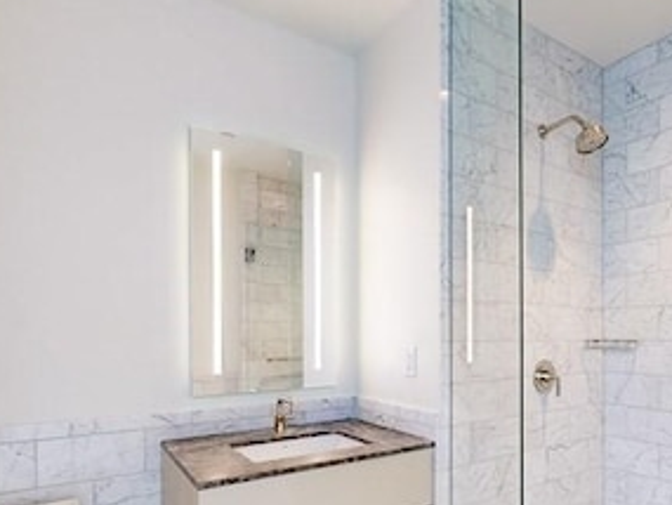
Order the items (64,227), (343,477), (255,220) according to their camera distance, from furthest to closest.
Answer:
(255,220) → (64,227) → (343,477)

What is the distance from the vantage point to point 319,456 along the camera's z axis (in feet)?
5.00

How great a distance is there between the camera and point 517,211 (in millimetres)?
1955

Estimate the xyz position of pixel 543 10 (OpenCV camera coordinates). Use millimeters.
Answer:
(846, -923, 2173)

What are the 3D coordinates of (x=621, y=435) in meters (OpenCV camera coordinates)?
(1.34, 0.86, 2.12)

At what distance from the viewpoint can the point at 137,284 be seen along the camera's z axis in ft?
6.07

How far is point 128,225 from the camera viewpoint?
1867mm

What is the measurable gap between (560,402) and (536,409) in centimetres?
16

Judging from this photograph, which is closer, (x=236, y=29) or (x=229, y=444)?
(x=229, y=444)

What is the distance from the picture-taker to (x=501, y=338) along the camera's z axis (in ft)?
5.86

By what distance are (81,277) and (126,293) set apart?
0.14 m

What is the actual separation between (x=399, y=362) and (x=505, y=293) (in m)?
0.48

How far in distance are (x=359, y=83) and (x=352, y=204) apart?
525mm

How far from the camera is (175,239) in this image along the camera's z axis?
1.94 metres

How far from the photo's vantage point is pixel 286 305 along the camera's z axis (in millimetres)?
2113

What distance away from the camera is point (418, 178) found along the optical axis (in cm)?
197

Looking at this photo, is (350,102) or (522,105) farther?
(350,102)

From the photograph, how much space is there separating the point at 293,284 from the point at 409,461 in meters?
0.88

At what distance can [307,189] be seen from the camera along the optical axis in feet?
7.37

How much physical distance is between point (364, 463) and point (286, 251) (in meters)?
0.95

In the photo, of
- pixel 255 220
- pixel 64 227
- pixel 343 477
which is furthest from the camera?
pixel 255 220

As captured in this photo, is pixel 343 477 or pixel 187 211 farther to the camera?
pixel 187 211

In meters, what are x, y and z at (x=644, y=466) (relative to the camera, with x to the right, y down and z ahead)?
(1.40, 0.96, 2.01)
